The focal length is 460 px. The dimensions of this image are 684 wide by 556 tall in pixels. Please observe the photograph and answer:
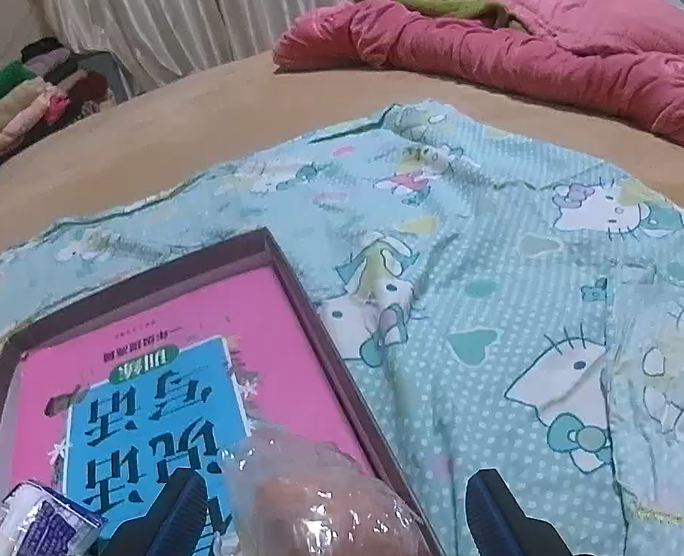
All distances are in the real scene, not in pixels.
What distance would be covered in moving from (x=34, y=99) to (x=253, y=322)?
1866 millimetres

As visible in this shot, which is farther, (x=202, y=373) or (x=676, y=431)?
(x=202, y=373)

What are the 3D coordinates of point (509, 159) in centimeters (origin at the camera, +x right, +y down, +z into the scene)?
(15.3, -11.4, 39.7)

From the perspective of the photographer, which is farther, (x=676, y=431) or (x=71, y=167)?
(x=71, y=167)

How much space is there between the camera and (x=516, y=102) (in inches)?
23.65

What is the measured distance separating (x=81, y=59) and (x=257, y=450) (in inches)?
107.60

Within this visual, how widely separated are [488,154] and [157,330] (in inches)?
12.82

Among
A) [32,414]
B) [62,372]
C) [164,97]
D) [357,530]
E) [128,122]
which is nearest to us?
[357,530]

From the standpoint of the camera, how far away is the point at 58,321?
11.79 inches

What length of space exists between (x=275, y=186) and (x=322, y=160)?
0.068 m

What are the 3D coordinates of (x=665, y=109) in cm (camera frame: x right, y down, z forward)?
(38.3, -22.3, 42.8)

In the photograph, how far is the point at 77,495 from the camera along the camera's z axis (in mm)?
195

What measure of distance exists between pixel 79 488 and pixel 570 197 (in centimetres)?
39.5

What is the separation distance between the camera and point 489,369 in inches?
8.60

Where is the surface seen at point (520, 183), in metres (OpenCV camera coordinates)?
(0.138, -0.078, 0.337)

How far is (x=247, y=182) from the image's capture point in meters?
0.496

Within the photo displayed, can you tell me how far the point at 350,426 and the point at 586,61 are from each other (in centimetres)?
56.9

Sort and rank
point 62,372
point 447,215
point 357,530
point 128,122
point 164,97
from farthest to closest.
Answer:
point 164,97 > point 128,122 > point 447,215 > point 62,372 > point 357,530

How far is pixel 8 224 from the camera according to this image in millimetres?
658

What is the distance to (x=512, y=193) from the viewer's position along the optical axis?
332mm

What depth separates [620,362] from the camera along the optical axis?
203 millimetres

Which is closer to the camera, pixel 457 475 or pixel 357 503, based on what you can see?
pixel 357 503

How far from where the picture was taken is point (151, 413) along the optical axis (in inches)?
9.29
